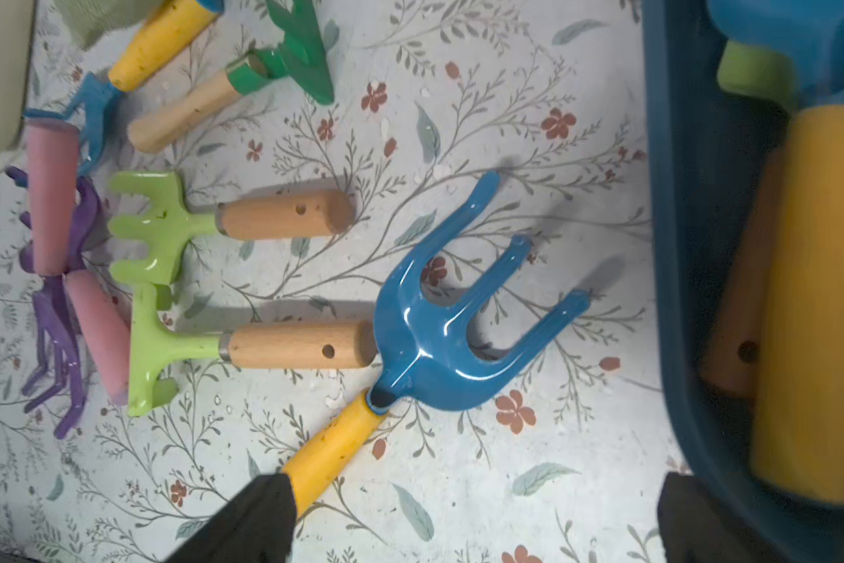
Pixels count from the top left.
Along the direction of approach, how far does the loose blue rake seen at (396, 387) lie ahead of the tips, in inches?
3.8 in

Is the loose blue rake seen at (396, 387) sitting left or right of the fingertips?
left

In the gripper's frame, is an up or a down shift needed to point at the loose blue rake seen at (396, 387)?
down

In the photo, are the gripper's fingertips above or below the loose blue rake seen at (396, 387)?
below

